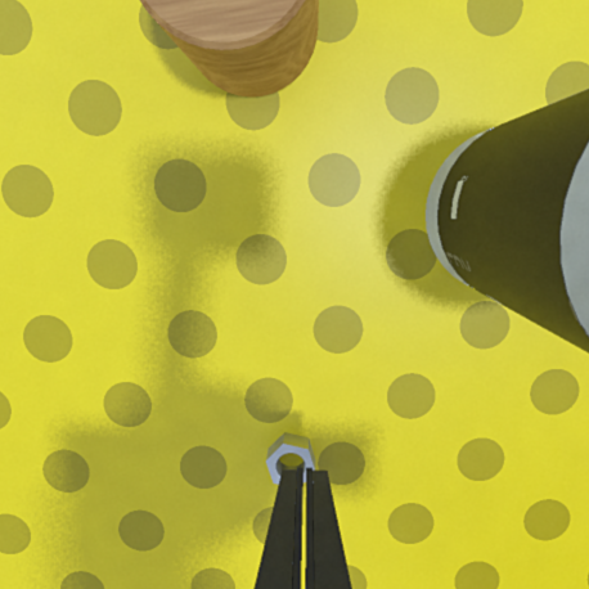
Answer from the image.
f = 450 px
depth check: pixel x=151, y=188 vs pixel x=165, y=494, which is farther
Use a full sentence.
Between pixel x=151, y=188 and pixel x=165, y=494, the more distant from the lens is pixel x=165, y=494.

If you measured straight from pixel x=151, y=188 to pixel x=10, y=250 with a ruler, what would you get? I need it in cm. Use a full sentence.
The vector from pixel x=151, y=188 to pixel x=10, y=250 has a length of 5.5 cm.

Pixel x=165, y=494 to the nut at x=289, y=445, how far? I need it in cm. Use a full sentence.
The straight-line distance between pixel x=165, y=494 and the nut at x=289, y=445 is 5.6 cm.

